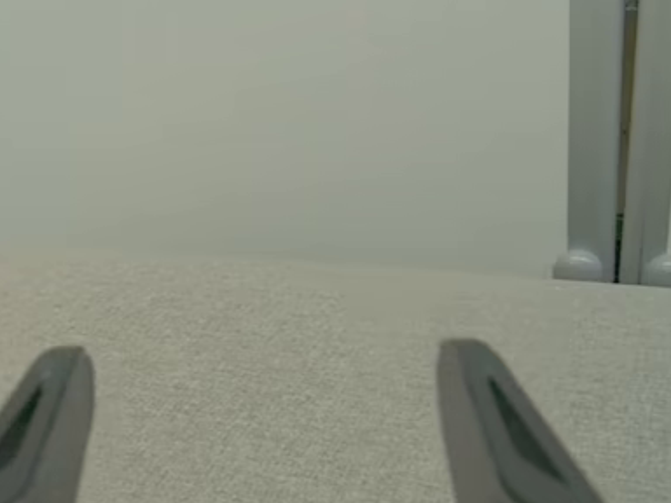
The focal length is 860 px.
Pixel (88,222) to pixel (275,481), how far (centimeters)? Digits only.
68.5
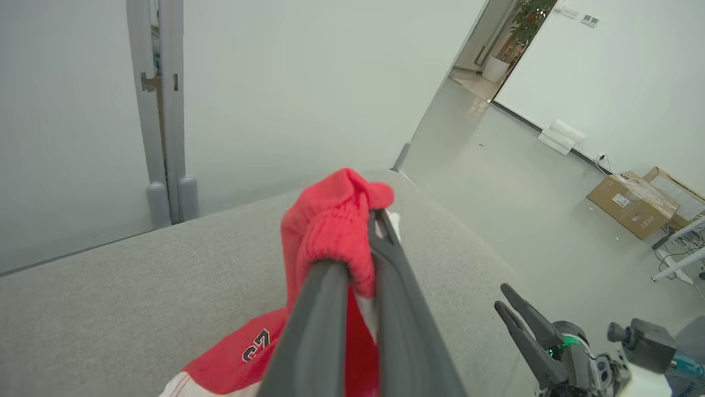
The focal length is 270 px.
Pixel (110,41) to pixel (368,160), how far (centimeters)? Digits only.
88.3
